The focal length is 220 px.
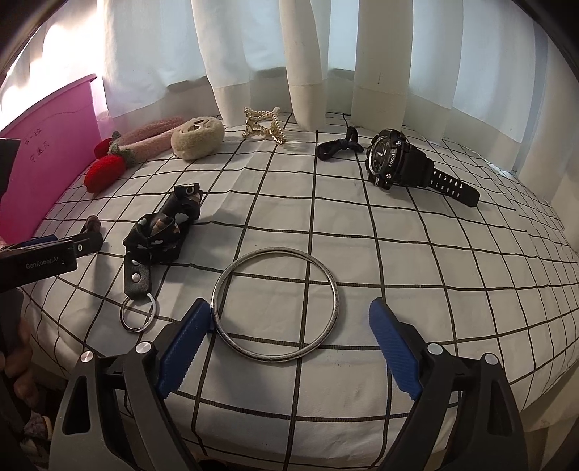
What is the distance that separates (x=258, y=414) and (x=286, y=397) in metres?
0.02

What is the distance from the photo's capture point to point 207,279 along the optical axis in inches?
5.18

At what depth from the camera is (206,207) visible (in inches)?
6.91

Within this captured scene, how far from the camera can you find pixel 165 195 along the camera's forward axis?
0.19m

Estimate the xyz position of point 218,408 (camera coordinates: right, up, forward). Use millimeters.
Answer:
(-35, -78, 83)

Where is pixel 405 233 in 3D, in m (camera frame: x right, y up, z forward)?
(0.089, 0.010, 0.156)

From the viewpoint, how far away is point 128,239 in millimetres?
120

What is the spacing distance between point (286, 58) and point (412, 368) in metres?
0.33

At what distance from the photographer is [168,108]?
33.1 centimetres

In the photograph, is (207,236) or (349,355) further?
(207,236)

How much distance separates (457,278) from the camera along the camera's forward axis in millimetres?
128

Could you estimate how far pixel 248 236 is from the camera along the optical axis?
154 mm

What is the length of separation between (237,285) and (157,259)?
0.06 m

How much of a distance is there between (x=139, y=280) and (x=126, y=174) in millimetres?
208

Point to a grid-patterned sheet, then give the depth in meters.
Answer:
(416, 275), 0.132 meters

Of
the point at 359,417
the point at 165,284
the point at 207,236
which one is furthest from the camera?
the point at 207,236

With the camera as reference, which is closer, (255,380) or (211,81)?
(255,380)

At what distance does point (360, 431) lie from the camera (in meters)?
0.08

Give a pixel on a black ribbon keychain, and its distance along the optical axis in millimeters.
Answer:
(159,232), 124 millimeters

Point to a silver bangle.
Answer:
[276, 304]
